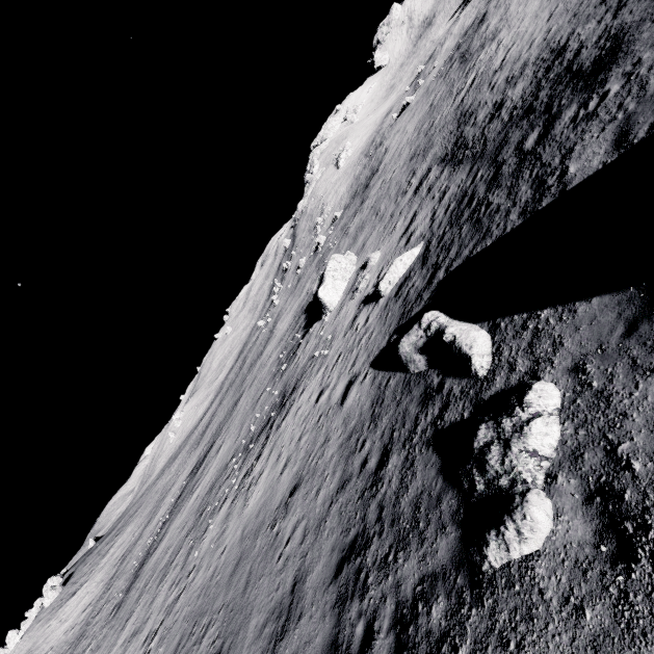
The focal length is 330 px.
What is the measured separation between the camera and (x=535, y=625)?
161 inches

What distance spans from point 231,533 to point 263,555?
5.48m

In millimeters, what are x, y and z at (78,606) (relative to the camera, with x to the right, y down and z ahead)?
(-35484, 39952, 47443)

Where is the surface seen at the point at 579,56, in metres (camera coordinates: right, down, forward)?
(9.35, -10.00, 12.34)

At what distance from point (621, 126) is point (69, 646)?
208 feet

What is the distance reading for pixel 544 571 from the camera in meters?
4.33

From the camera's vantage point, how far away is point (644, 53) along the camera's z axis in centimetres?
870

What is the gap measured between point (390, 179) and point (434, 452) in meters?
35.3

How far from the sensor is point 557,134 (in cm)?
1044

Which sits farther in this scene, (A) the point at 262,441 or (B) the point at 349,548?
(A) the point at 262,441

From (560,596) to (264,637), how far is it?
30.0 ft

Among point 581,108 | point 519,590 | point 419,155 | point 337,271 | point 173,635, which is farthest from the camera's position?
point 419,155

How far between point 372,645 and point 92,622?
50.2m

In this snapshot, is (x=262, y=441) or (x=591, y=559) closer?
(x=591, y=559)

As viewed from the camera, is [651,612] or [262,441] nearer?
[651,612]

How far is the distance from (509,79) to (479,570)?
2424cm

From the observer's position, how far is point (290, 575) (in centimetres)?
1020

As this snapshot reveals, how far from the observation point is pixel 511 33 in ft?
82.5

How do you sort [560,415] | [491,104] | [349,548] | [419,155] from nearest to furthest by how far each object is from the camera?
[560,415] < [349,548] < [491,104] < [419,155]

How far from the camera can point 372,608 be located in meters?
6.63

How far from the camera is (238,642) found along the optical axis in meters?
10.7

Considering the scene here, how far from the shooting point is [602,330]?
17.7 feet

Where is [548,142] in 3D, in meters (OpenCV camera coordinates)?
(7.11, -5.90, 10.69)
